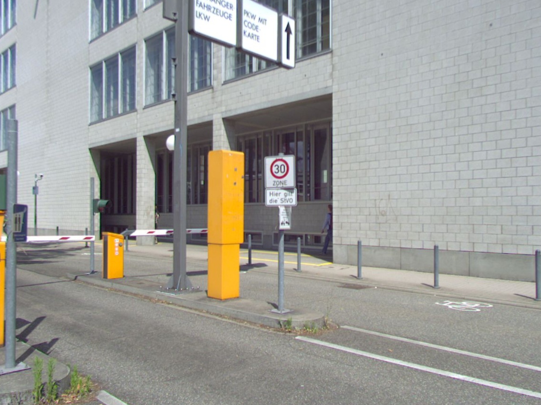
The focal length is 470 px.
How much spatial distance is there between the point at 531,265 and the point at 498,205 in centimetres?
136

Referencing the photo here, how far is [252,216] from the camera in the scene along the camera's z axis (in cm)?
1942

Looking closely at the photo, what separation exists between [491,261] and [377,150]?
3.84 meters

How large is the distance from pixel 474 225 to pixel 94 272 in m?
8.36

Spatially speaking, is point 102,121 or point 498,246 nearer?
point 498,246

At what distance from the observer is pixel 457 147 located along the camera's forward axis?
1096cm

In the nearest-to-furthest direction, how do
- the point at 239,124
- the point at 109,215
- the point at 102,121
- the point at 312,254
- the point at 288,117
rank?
the point at 312,254 → the point at 288,117 → the point at 239,124 → the point at 102,121 → the point at 109,215

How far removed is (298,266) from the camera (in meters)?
11.8

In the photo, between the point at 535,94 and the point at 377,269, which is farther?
the point at 377,269

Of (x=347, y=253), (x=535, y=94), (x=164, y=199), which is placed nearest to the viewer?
(x=535, y=94)

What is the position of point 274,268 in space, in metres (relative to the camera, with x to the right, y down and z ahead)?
(0.09, 1.60, 11.77)

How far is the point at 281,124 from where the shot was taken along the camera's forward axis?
726 inches

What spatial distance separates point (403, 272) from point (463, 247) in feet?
4.81

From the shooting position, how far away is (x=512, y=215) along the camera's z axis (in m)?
10.1

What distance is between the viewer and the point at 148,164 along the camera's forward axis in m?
20.8

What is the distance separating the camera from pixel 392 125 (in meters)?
12.1

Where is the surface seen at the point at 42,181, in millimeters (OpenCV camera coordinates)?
(-13948, -1235, 28592)

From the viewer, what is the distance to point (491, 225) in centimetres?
1040

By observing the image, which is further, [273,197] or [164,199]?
[164,199]

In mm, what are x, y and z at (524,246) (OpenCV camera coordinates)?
(5274, 888, 9957)

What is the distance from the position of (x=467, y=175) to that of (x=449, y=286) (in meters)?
2.94

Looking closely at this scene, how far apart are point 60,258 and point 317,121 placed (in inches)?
392

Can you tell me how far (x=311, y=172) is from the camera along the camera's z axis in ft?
58.4
